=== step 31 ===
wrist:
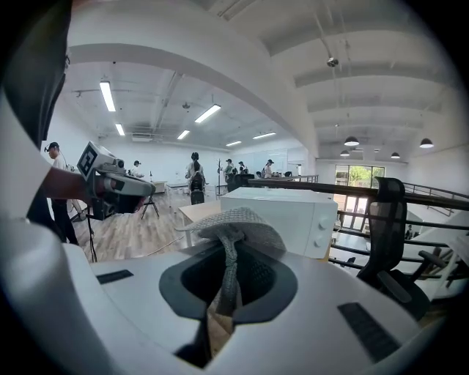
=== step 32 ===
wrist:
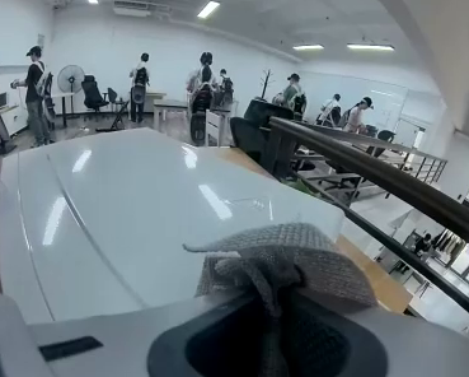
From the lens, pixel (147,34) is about 14 feet away.
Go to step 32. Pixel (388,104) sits 12 feet from the camera.
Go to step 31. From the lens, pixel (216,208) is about 3 feet away.
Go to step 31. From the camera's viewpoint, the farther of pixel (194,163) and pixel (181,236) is pixel (194,163).
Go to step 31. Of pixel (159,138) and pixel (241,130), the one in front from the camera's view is pixel (159,138).
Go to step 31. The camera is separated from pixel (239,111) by 13 feet.
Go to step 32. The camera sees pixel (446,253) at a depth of 14 feet.
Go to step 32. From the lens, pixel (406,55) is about 9 feet away.
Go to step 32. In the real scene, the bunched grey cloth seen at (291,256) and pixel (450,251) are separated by 29 feet, point to point.
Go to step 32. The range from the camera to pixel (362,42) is 11 feet.
